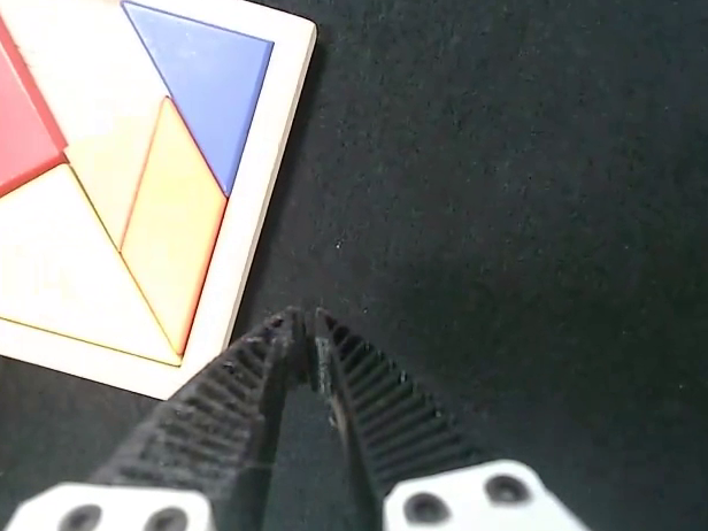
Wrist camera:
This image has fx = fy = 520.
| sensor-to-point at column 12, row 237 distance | 16.0 centimetres |
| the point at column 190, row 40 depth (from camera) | 16.1 centimetres |
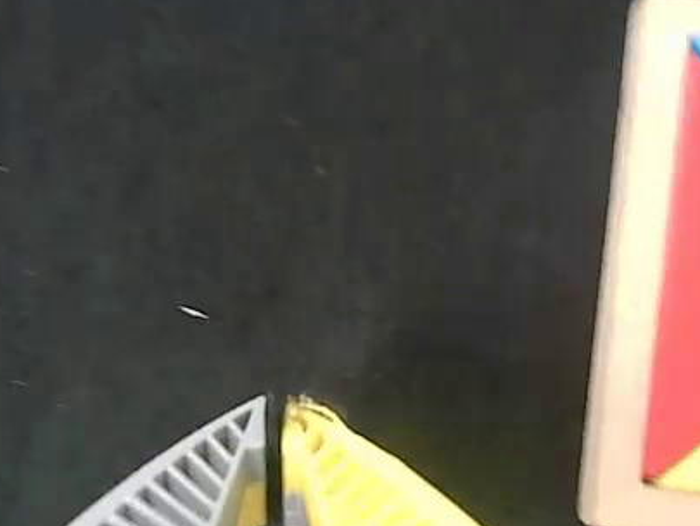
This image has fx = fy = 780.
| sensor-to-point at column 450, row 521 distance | 10.0 centimetres |
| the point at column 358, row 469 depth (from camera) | 11.5 centimetres |
